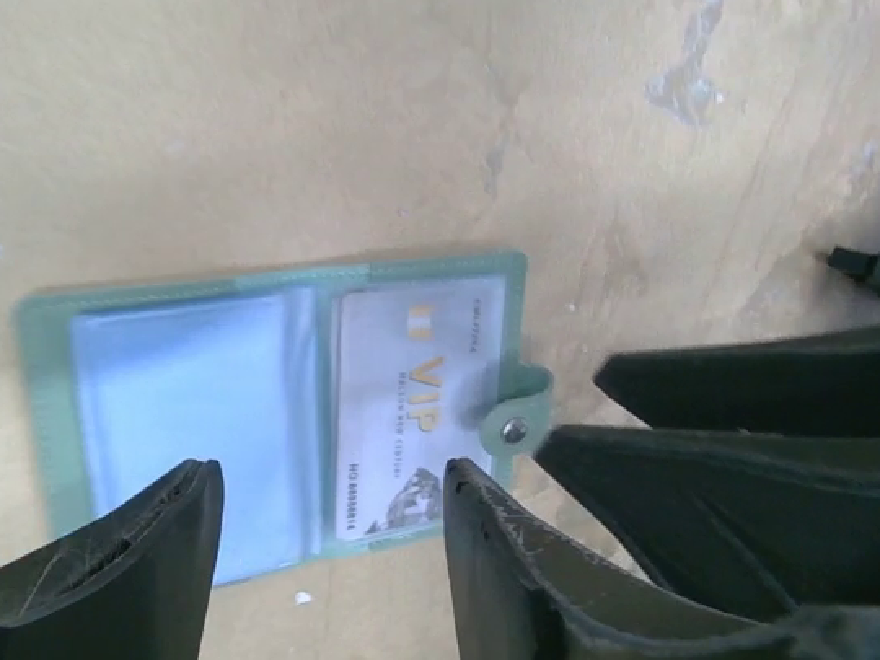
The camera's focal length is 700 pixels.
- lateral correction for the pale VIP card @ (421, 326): right
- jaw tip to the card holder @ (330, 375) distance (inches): 3.1
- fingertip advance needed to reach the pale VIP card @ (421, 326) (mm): 82
